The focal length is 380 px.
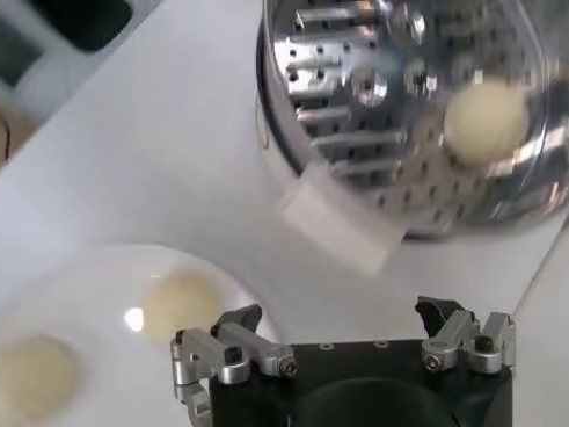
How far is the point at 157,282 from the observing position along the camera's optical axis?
0.427 m

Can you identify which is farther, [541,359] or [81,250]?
[541,359]

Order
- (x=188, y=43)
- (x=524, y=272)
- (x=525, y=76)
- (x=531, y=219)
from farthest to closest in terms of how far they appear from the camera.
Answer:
(x=524, y=272), (x=188, y=43), (x=525, y=76), (x=531, y=219)

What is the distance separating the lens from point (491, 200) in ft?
1.064

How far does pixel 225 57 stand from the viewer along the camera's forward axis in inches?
18.49

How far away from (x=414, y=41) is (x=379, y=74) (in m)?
0.050

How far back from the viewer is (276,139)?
320 millimetres

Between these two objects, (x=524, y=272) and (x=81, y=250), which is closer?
(x=81, y=250)

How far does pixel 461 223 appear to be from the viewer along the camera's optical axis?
0.907ft

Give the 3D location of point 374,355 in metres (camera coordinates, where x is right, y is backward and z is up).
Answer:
(0.037, -0.152, -0.058)

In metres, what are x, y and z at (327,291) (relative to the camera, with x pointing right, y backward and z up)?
(0.054, -0.468, -0.097)

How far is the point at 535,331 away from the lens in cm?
50.1

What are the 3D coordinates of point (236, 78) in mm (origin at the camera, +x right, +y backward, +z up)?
(-56, -470, 163)

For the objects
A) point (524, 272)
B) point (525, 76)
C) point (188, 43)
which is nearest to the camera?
point (525, 76)

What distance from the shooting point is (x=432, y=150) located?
13.21 inches

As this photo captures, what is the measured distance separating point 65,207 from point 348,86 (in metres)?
0.323

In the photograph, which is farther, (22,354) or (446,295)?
(446,295)

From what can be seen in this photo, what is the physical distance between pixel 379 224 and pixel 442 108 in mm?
143

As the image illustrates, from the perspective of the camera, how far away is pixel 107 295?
42.2 centimetres

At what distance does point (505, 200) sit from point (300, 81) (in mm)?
202

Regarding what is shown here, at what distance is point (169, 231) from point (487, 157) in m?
0.338

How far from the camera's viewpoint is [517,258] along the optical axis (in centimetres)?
51.1

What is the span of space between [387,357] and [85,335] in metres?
0.375
